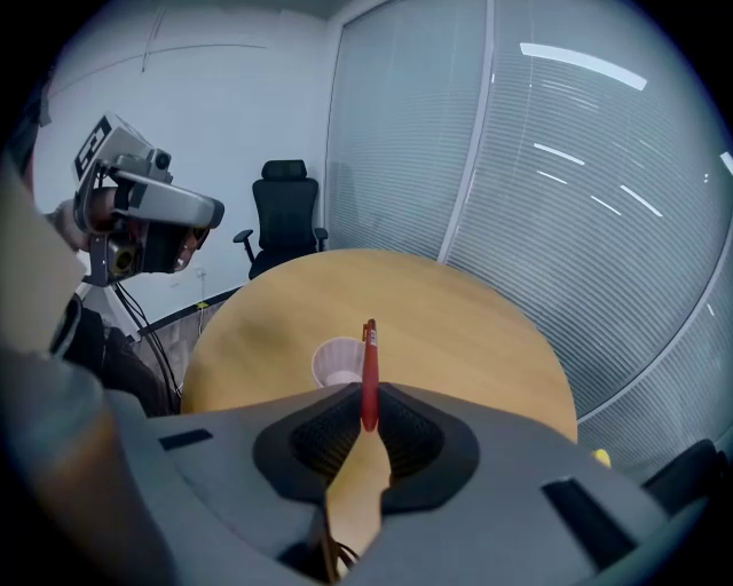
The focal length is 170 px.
Query: Roughly how much farther back than the point at (346, 369) is the point at (455, 332)? A rough figure will do.
Result: 14 centimeters.
Query: depth from camera for the point at (272, 350)
A rough figure will do.
Result: 31 centimeters.
Query: distance from camera to the point at (244, 346)? A rough figure will do.
Result: 31 centimeters.
